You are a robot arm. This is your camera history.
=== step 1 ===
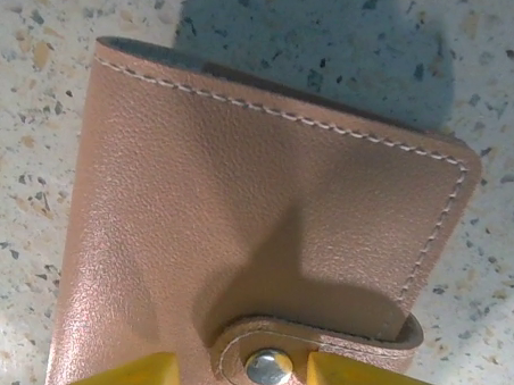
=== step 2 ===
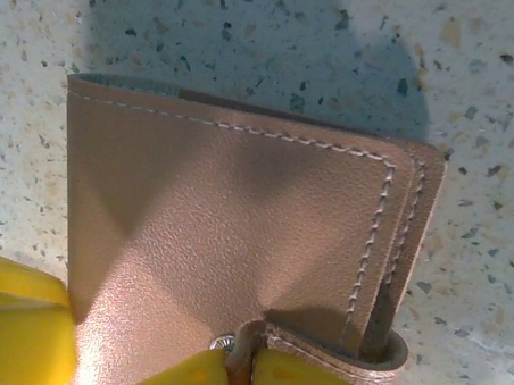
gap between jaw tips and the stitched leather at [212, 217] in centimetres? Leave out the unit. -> 3.4
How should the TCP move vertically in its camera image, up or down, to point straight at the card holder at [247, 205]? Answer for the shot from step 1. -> up
